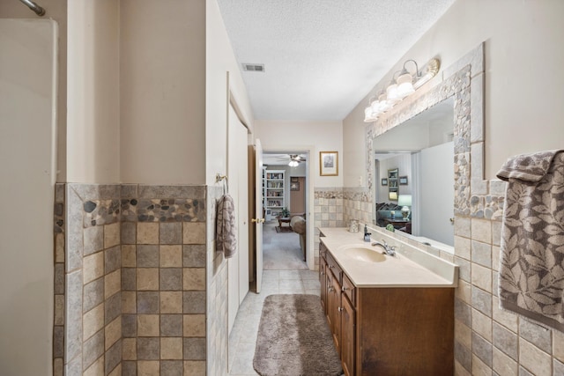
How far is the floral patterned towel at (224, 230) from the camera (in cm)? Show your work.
Endpoints: (226, 193), (226, 258)
Actual span ≈ 35.1 cm
Span in the image = 258 - 193 = 65 px
Focal length ≈ 220 px
Depth = focal length * actual span / span in the image = 220 * 35.1 / 65 = 118.8 cm
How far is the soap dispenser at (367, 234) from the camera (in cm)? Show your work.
Endpoints: (366, 224), (366, 241)
Actual span ≈ 18.6 cm
Span in the image = 241 - 224 = 17 px
Depth = focal length * actual span / span in the image = 220 * 18.6 / 17 = 240.7 cm
